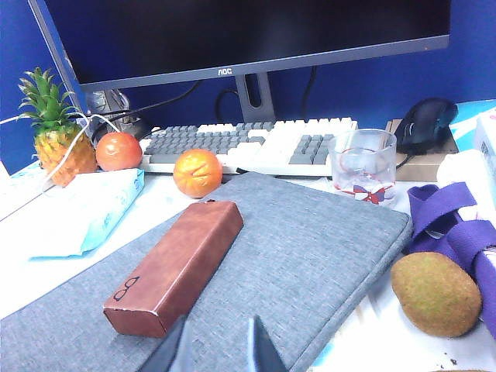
jaw tip to the large grey fabric laptop sleeve @ [308, 252] distance - 25.9 cm.
